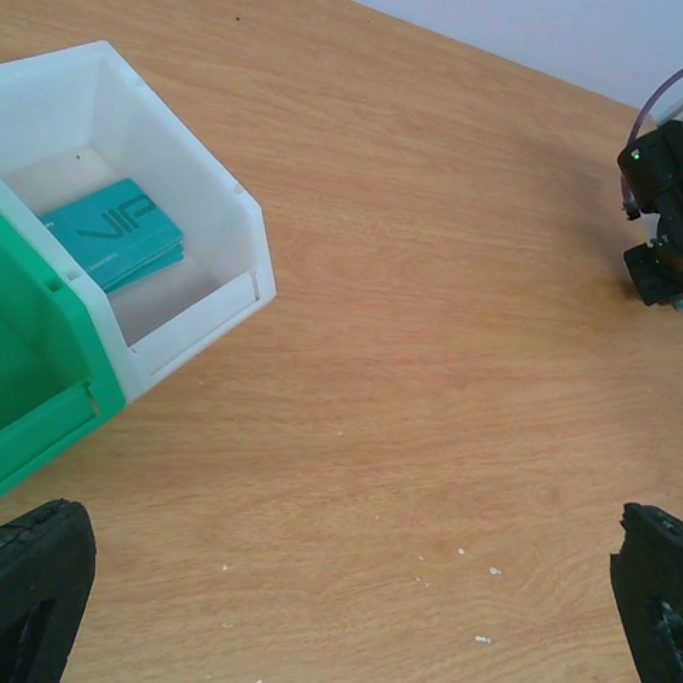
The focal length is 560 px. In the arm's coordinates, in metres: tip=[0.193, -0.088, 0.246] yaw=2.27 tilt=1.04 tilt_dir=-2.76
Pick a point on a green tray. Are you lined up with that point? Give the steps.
Green tray: at (6, 377)
Spot straight below the gripper: (133, 606)
Error right in the image ≈ -0.088 m
Error up in the image ≈ 0.108 m
Image right, in the arm's axes = (cos(yaw), sin(yaw)) = (cos(2.27), sin(2.27)) = (-0.644, 0.765)
Image up, in the arm's axes = (-sin(yaw), cos(yaw)) = (-0.765, -0.644)
Move = error right × image right + error up × image up = -0.088 × (-0.644, 0.765) + 0.108 × (-0.765, -0.644) = (-0.026, -0.137) m
Target = tip + move = (0.193, -0.088) + (-0.026, -0.137) = (0.167, -0.225) m
Length of the move = √((-0.026)² + (-0.137)²) = 0.139 m
Lined up (within 0.02 m)? 0.139 ≥ 0.02, so no
